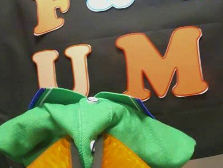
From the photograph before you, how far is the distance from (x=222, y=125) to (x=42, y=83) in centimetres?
90.1

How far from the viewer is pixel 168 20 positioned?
72.5 cm

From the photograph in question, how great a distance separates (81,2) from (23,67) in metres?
0.51

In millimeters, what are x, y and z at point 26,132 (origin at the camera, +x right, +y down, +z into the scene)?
(-71, 51, 142)

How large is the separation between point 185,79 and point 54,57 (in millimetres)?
622

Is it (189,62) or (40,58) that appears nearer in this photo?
(189,62)

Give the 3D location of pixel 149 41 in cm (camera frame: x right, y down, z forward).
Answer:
(16.6, -20.0, 74.2)

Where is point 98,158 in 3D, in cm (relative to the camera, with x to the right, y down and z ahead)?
(-0.7, 5.4, 10.6)

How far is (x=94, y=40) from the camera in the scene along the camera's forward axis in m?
0.80

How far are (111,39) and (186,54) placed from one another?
1.101ft

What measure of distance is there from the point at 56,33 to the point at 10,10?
412mm

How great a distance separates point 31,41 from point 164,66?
698mm

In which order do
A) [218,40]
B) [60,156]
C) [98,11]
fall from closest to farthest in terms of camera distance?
1. [60,156]
2. [218,40]
3. [98,11]

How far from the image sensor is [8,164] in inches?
34.34

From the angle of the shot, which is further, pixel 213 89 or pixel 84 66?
pixel 84 66

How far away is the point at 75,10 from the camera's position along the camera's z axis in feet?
2.76

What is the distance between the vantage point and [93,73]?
80.7 cm

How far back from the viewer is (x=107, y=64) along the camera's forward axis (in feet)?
2.59

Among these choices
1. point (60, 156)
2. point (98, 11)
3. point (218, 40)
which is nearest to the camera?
point (60, 156)

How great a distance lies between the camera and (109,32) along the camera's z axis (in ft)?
2.58

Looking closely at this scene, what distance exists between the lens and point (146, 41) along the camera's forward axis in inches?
29.31

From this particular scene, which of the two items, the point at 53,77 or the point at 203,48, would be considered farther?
the point at 53,77

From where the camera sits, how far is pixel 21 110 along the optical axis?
92.4cm
